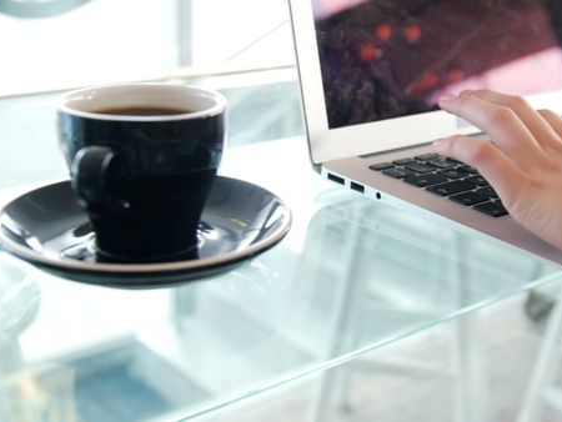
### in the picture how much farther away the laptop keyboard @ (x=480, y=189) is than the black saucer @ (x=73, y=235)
4.7 in

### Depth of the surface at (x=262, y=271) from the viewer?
28.2 in

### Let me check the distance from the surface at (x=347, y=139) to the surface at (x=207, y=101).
7.4 in

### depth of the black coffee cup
25.3 in

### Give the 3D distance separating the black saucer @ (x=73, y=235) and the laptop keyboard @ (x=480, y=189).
10.4 in

